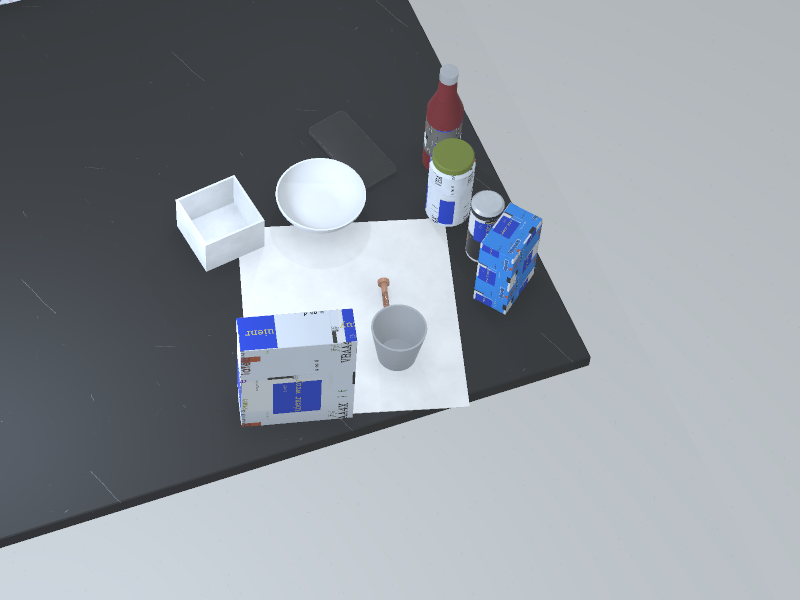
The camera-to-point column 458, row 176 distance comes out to 362 cm.
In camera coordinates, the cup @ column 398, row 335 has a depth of 360 cm.
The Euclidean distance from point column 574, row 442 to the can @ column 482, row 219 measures 90 cm.
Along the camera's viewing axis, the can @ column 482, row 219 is 360 cm out.
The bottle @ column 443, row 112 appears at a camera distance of 367 cm.
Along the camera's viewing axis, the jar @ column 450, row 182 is 363 cm out.
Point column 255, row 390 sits 342 cm from the camera.
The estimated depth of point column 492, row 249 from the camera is 353 cm.
